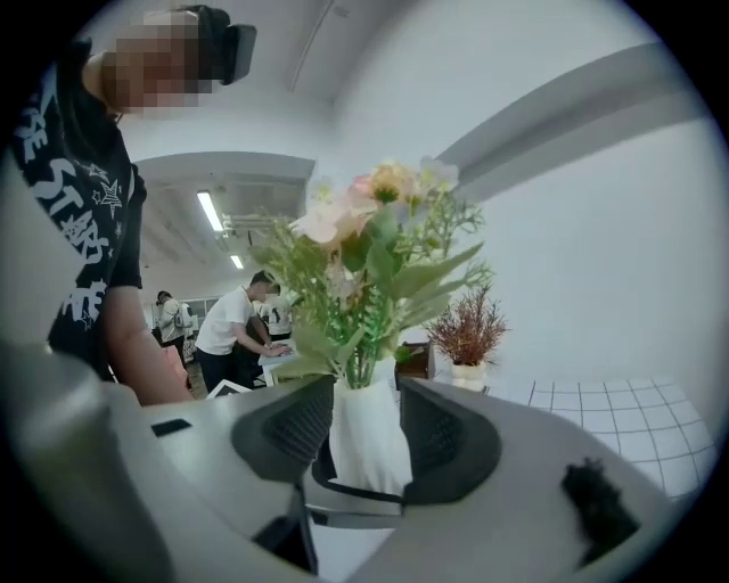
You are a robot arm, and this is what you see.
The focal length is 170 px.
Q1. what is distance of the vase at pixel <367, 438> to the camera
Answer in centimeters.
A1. 11.7 centimeters

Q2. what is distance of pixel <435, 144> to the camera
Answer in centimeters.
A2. 45.4 centimeters

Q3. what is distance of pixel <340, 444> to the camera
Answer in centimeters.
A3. 11.7 centimeters

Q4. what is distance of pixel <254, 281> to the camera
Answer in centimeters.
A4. 131.9 centimeters

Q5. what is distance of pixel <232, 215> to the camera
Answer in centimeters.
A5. 241.2 centimeters

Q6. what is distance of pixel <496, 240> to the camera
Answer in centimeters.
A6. 48.3 centimeters

